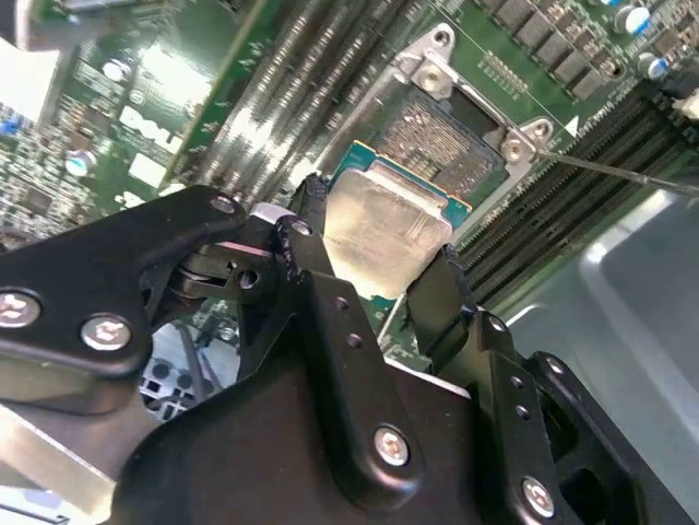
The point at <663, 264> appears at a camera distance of 17.7 cm.
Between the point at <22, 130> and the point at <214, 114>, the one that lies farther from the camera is the point at <22, 130>.
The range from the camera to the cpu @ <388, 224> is 14.0 cm.
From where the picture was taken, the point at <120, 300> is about 6.7 cm away.
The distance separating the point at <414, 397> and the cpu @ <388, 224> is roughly 6.8 cm.
